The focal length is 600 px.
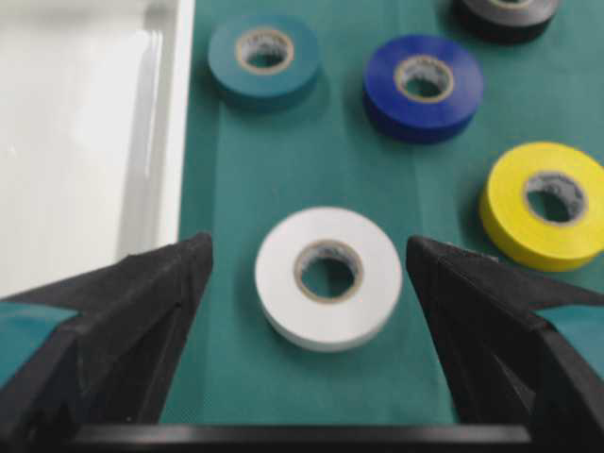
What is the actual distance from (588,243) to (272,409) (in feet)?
0.627

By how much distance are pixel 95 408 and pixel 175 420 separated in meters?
0.183

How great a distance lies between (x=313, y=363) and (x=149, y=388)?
7.46 inches

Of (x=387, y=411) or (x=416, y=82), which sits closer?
(x=387, y=411)

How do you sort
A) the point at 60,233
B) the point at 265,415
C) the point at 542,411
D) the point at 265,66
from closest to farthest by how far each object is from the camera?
the point at 542,411 → the point at 265,415 → the point at 60,233 → the point at 265,66

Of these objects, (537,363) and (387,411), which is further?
(387,411)

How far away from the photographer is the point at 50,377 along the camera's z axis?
0.089 m

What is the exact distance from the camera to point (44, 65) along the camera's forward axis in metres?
0.400

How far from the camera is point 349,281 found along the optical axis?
33.1 centimetres

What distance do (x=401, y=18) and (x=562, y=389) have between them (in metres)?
0.383

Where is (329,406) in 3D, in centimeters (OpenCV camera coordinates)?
(1.9, 9.2, 29.9)

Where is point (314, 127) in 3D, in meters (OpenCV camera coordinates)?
(0.014, -0.060, 0.380)

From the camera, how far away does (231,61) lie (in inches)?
15.05

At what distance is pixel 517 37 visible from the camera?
0.411m

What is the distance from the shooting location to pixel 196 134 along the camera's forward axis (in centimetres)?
37.5

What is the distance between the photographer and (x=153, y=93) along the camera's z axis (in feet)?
1.275

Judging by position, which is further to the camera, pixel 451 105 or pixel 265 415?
pixel 451 105

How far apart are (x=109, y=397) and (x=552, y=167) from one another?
29.9 centimetres

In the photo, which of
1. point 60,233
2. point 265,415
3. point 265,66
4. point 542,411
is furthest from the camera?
point 265,66

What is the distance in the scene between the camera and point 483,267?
0.126 meters

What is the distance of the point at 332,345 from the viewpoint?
303mm

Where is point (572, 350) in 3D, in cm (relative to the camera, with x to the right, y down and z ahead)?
(4.2, 1.9, 8.9)

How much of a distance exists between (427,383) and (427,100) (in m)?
0.170
